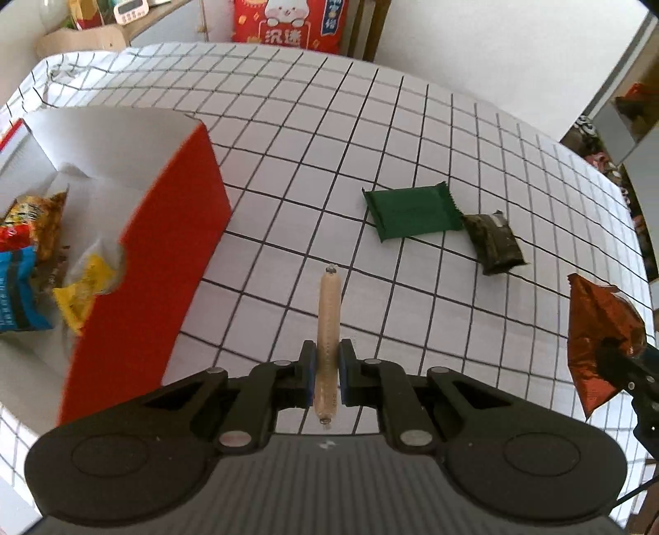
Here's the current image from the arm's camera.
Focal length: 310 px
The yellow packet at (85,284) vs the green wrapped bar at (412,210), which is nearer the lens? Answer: The yellow packet.
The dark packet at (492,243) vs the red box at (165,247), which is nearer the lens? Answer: The red box.
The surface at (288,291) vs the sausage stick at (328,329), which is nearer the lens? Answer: The sausage stick at (328,329).
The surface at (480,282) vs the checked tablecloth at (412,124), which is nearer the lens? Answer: The surface at (480,282).
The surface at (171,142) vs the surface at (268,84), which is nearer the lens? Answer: The surface at (171,142).
